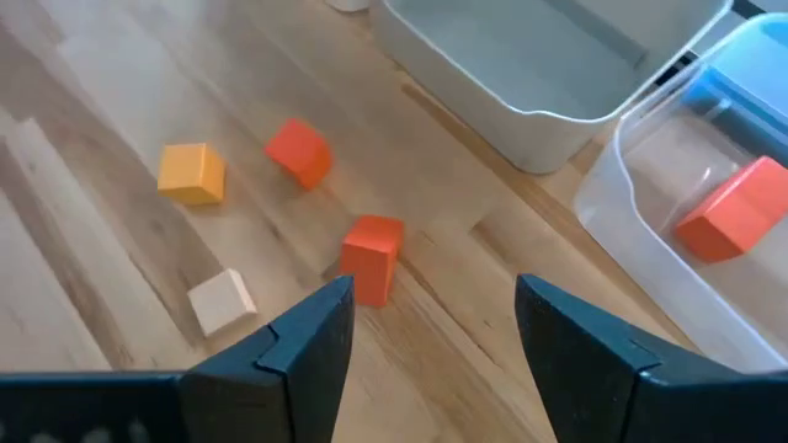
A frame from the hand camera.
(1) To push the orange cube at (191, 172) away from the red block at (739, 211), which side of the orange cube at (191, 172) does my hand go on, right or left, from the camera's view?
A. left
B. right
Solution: B
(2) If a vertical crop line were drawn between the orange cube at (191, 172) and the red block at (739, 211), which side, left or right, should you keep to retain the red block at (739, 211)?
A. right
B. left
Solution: A
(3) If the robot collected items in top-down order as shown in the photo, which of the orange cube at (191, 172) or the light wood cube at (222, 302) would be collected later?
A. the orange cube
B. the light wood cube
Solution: B
